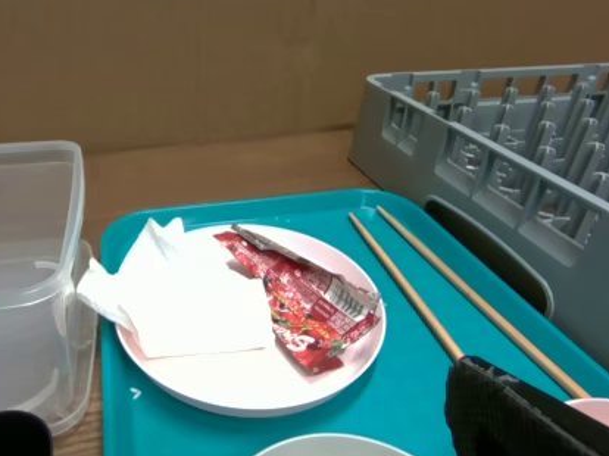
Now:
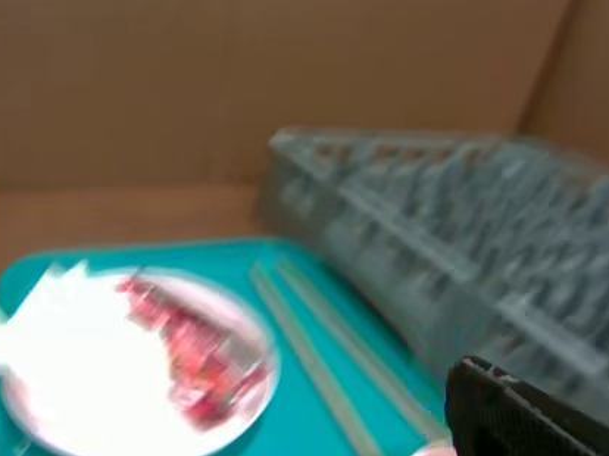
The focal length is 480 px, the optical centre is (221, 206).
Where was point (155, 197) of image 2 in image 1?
[247, 151]
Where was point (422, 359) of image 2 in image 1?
[560, 304]
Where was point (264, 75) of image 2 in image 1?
[354, 10]
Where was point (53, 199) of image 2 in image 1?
[148, 160]
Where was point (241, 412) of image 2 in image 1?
[354, 358]
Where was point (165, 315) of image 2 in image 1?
[267, 263]
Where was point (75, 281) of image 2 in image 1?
[173, 236]
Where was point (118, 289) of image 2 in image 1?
[219, 238]
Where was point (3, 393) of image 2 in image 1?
[117, 340]
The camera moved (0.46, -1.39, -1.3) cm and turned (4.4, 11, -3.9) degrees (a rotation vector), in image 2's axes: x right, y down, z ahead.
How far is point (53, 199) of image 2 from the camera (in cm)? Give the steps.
In image 1: (148, 160)
Lens distortion: small
Corrected for the turn = (148, 160) rotated by (-4.4, -11, 3.9) degrees = (53, 187)
Shift in y = 187 - 199 = -12 px
Pixels from centre = 187 - 206 = -19 px
Depth = (focal length · move down - pixels from centre · move ahead) / shift = (480 · (-1.39) - (-19) · (-1.3)) / (-12) = (-667.2 - 24.7) / (-12) = -691.9 / (-12) = 57.7 cm
